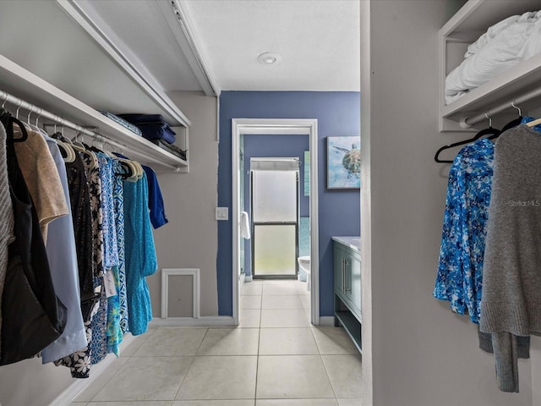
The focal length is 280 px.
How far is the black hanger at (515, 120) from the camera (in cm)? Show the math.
Endpoints: (513, 102), (502, 132)
Actual span ≈ 11.1 cm
Apparent span = √((513 − 502)² + (132 − 102)²) = 32 px
Depth = focal length × actual span / apparent span = 280 × 11.1 / 32 = 97.1 cm
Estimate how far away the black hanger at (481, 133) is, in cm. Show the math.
Endpoints: (435, 162), (494, 127)
Actual span ≈ 25.9 cm
Apparent span = √((494 − 435)² + (162 − 127)²) = 69 px
Depth = focal length × actual span / apparent span = 280 × 25.9 / 69 = 105.1 cm
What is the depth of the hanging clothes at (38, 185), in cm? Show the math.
Endpoints: (26, 128), (45, 243)
Actual span ≈ 35.8 cm
Apparent span = √((45 − 26)² + (243 − 128)²) = 117 px
Depth = focal length × actual span / apparent span = 280 × 35.8 / 117 = 85.7 cm
